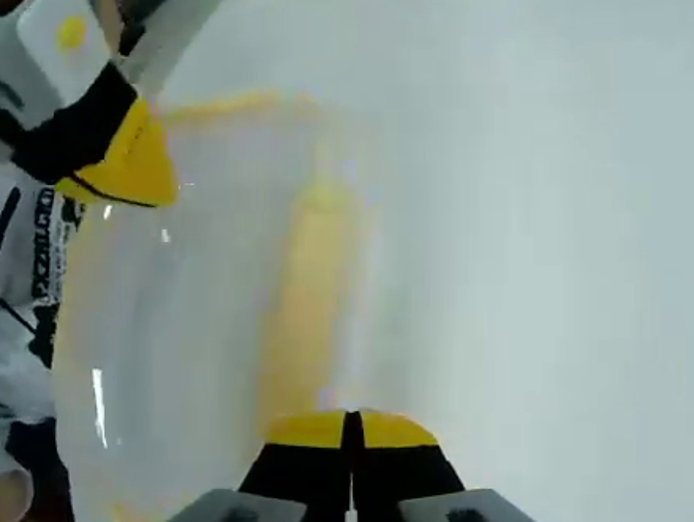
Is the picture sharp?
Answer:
No, it's rather blurry.
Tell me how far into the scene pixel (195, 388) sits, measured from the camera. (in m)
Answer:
0.183
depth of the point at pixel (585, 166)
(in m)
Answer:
0.160
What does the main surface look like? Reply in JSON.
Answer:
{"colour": "white", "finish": "smooth and glossy on the left"}
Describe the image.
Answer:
A gripper with yellow-tipped black fingers is over a smooth, pale surface with blurry yellow reflections, and another yellow, black and grey object is at the upper left.
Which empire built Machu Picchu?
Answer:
The Inca Empire built Machu Picchu in the 15th century.
